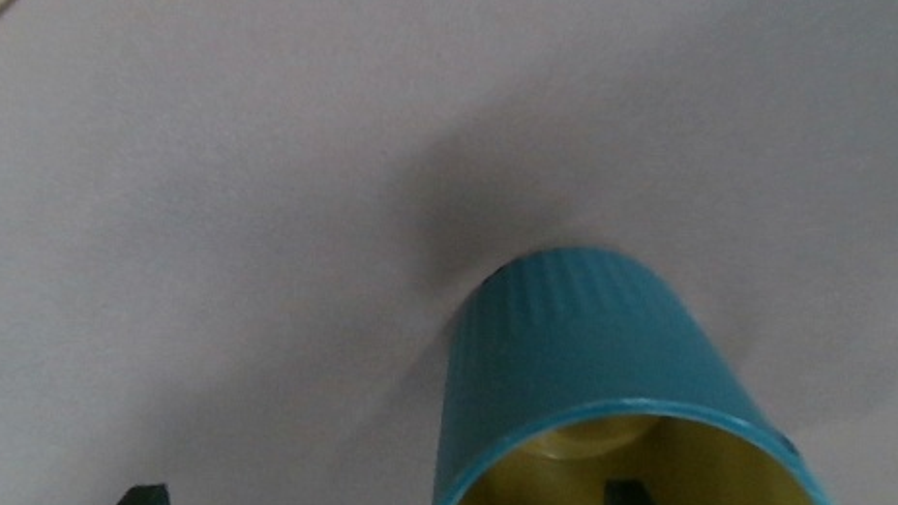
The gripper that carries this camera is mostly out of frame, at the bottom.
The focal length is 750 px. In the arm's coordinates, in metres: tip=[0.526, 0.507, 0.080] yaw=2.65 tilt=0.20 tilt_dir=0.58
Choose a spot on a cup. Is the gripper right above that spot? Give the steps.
Cup: pixel (585, 333)
Where the gripper would land: (423, 349)
Offset right in the picture ≈ 0.043 m
Offset up in the picture ≈ 0.034 m
Picture right, in the arm's axes = (cos(yaw), sin(yaw)) = (cos(2.65), sin(2.65)) = (-0.882, 0.472)
Picture up, in the arm's axes = (-sin(yaw), cos(yaw)) = (-0.472, -0.882)
Move = offset right · picture right + offset up · picture up = 0.043 · (-0.882, 0.472) + 0.034 · (-0.472, -0.882) = (-0.054, -0.010) m
Target = tip + move = (0.526, 0.507) + (-0.054, -0.010) = (0.472, 0.497) m
Distance to move = √((-0.054)² + (-0.010)²) = 0.055 m
Lined up (within 0.02 m)? 0.055 ≥ 0.02, so no
